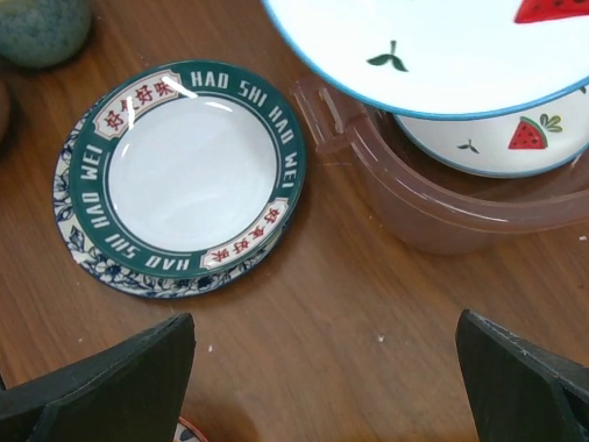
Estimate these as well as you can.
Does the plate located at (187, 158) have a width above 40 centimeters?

No

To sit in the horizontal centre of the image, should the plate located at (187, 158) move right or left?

Right

